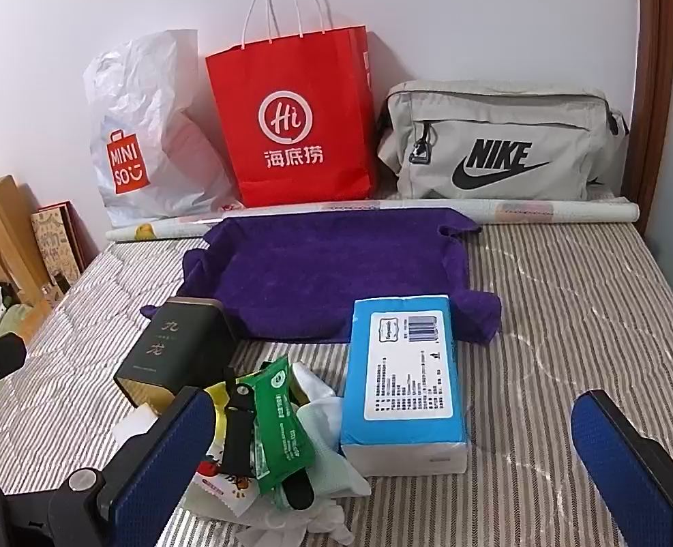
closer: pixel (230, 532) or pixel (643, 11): pixel (230, 532)
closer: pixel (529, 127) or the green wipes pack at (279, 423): the green wipes pack at (279, 423)
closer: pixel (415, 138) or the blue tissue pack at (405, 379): the blue tissue pack at (405, 379)
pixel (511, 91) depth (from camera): 52.0 cm
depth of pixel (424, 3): 55.8 cm
